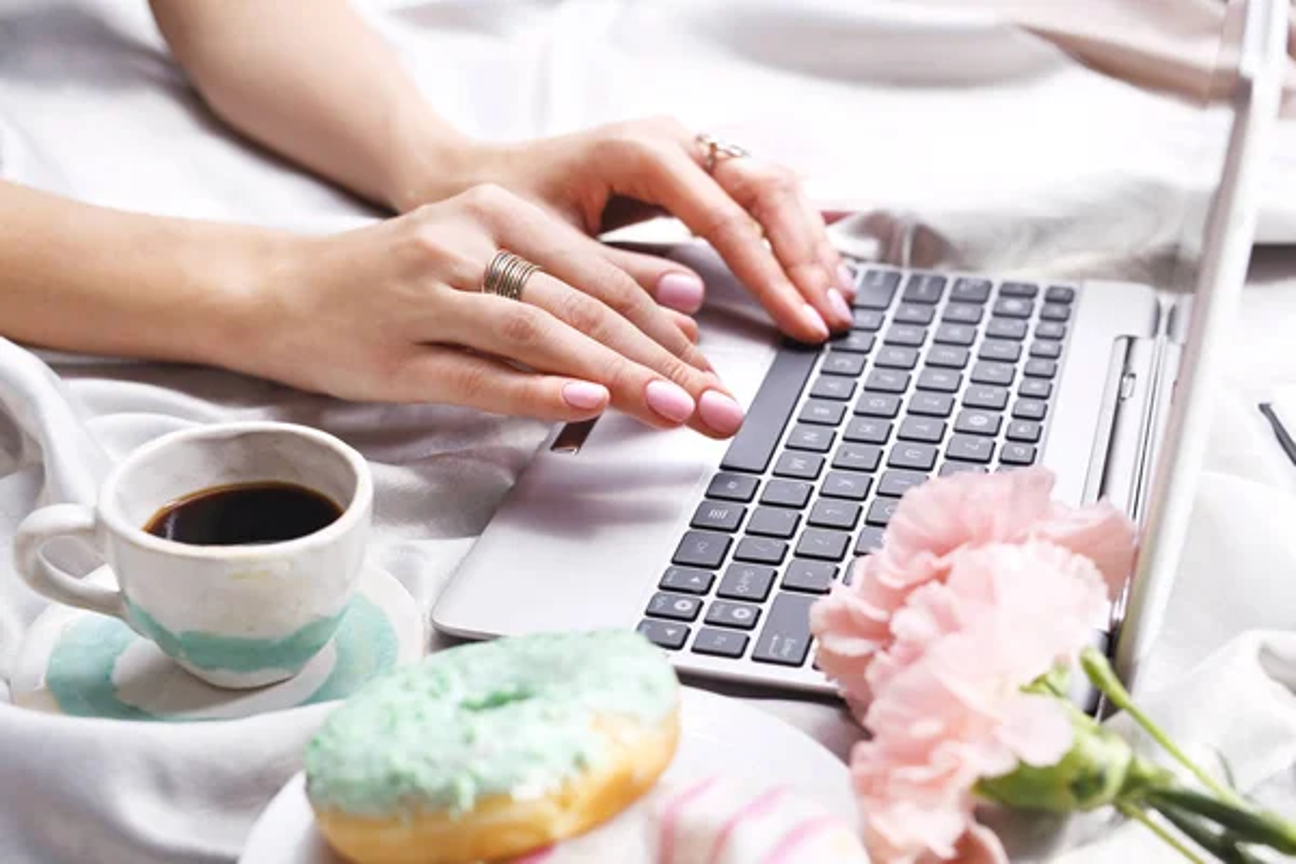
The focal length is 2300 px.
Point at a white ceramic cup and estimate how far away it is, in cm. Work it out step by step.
Pixel: (217, 584)
Edge pixels: (14, 558), (363, 545)
Apparent size = √((363 − 14)² + (558 − 545)²) = 349 px
True size ≈ 11.2 cm
Distance = focal length × true size ÷ apparent size = 2300 × 11.2 ÷ 349 = 73.8 cm
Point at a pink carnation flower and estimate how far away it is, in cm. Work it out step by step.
Pixel: (940, 543)
Edge pixels: (811, 625), (1109, 504)
Apparent size = √((1109 − 811)² + (625 − 504)²) = 322 px
True size ≈ 9.5 cm
Distance = focal length × true size ÷ apparent size = 2300 × 9.5 ÷ 322 = 67.9 cm
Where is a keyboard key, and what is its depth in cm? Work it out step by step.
Pixel: (770, 411)
Edge pixels: (739, 469), (802, 351)
Apparent size = √((802 − 739)² + (469 − 351)²) = 134 px
True size ≈ 5.3 cm
Distance = focal length × true size ÷ apparent size = 2300 × 5.3 ÷ 134 = 91.0 cm
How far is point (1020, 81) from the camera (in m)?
1.207
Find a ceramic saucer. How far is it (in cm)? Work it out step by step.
Pixel: (167, 692)
Edge pixels: (11, 683), (422, 644)
Apparent size = √((422 − 11)² + (683 − 644)²) = 413 px
True size ≈ 13.6 cm
Distance = focal length × true size ÷ apparent size = 2300 × 13.6 ÷ 413 = 75.7 cm
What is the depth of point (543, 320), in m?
0.892
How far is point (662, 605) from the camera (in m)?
0.791
